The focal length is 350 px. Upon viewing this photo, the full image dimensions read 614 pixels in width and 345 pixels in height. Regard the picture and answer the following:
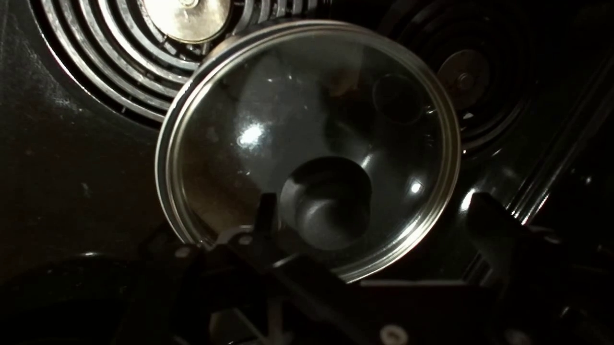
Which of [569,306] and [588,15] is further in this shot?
[588,15]

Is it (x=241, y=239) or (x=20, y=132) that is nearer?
(x=241, y=239)

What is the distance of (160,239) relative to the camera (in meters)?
0.337

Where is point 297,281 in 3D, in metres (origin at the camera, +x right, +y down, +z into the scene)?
(-0.003, 0.027, 0.088)

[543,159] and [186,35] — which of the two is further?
[543,159]

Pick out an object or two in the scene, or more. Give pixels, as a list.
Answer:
- lid (292,139)

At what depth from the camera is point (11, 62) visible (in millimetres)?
253

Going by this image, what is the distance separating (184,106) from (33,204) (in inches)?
8.29

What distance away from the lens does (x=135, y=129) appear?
0.287m

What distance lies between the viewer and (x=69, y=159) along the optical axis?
0.289m

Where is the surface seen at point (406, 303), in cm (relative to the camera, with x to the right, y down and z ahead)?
(2.4, 3.3, 8.9)

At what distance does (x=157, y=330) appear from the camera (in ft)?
0.258

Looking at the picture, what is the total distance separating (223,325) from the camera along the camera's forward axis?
396 millimetres

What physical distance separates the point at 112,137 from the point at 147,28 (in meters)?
0.093

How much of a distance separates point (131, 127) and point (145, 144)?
0.71 inches

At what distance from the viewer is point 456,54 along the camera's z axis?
0.305m

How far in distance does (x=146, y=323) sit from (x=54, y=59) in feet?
0.849

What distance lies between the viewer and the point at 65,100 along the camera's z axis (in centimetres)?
27.1
